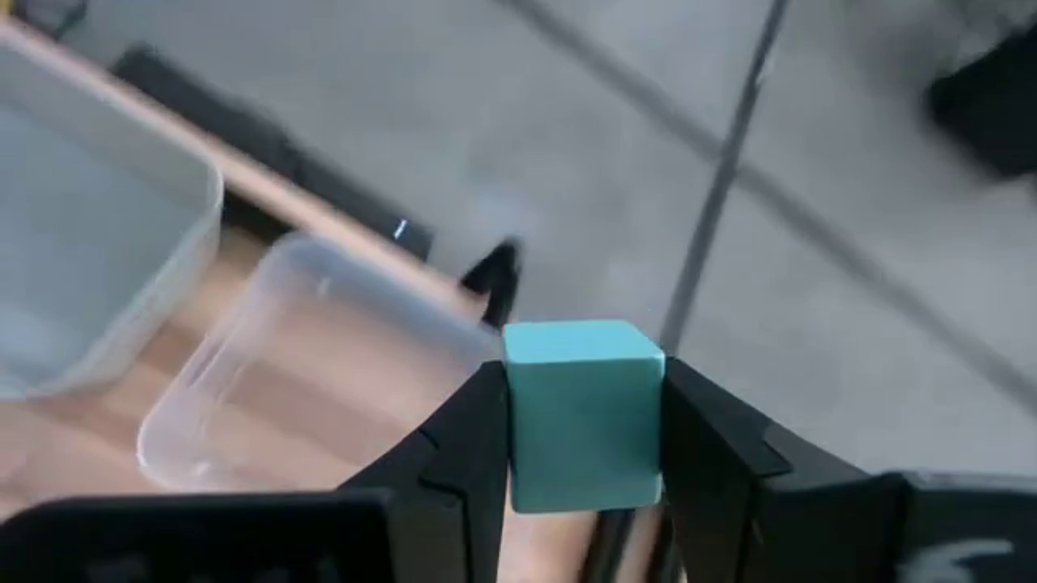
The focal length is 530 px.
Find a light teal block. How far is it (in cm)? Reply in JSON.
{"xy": [585, 366], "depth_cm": 9.0}
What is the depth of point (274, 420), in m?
0.33
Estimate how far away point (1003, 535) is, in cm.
3.5
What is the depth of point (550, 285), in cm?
142.2
